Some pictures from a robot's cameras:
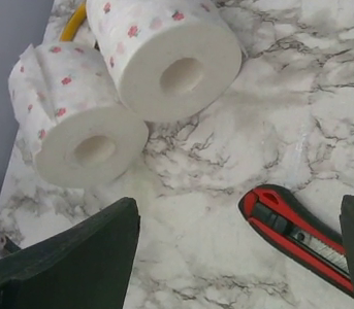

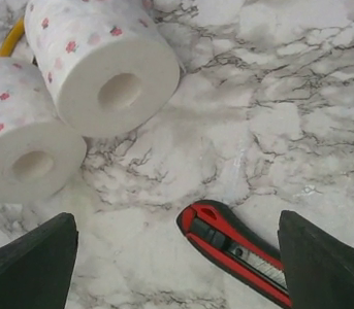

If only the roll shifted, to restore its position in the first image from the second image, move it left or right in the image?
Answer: right
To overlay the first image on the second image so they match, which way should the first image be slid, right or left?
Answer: left
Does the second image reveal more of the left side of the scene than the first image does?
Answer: no
